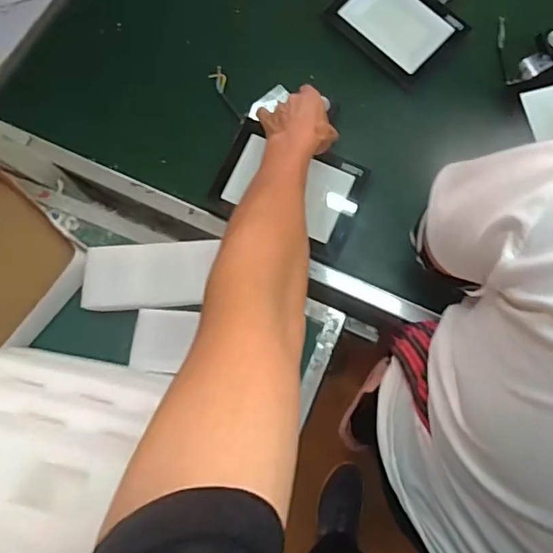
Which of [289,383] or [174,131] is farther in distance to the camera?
[174,131]

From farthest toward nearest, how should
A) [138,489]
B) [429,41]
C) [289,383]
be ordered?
[429,41], [289,383], [138,489]

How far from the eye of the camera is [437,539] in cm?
53.2

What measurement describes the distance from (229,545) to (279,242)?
19.6cm

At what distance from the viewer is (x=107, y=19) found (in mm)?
808

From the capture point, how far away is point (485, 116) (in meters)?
0.66

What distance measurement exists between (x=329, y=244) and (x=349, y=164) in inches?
4.19

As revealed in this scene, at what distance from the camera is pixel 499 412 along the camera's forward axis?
0.36m

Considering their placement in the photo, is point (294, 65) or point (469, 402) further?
point (294, 65)

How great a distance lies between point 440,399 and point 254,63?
0.54 meters

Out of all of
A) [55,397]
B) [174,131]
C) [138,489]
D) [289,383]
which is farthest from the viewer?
[174,131]

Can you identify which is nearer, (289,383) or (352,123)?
(289,383)

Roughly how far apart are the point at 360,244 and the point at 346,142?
14.1 cm

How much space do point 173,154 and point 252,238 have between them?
0.43 meters

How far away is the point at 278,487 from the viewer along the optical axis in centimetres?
27.5

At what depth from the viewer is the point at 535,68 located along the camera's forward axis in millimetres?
660

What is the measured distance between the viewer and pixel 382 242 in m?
0.69

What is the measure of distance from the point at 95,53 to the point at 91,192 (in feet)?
0.70

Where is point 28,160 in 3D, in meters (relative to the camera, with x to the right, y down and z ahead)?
(-0.331, -0.169, 0.768)

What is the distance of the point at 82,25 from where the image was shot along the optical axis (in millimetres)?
810

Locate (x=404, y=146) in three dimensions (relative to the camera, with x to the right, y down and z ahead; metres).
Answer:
(0.175, -0.179, 0.685)

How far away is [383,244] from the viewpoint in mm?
691

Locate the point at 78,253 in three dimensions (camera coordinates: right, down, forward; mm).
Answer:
(-227, -39, 685)
